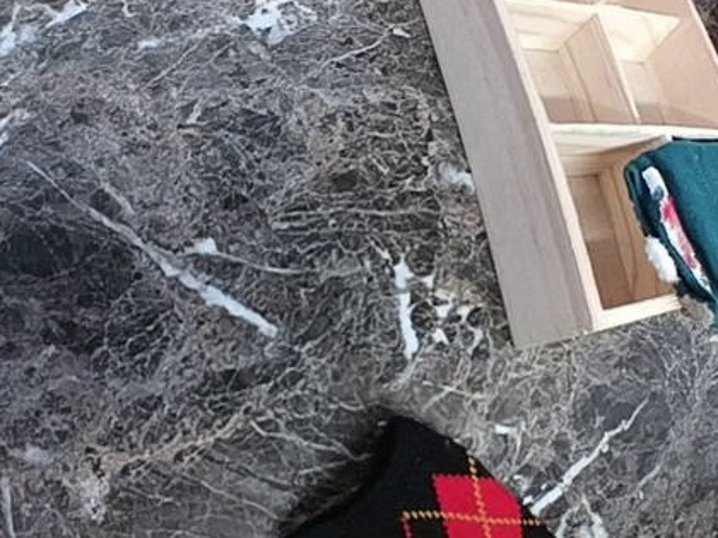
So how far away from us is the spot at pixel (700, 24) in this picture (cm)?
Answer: 28.0
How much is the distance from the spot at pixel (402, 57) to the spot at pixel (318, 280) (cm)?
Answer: 11.8
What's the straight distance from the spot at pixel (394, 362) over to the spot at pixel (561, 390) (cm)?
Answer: 8.2
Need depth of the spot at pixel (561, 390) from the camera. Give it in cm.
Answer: 25.0
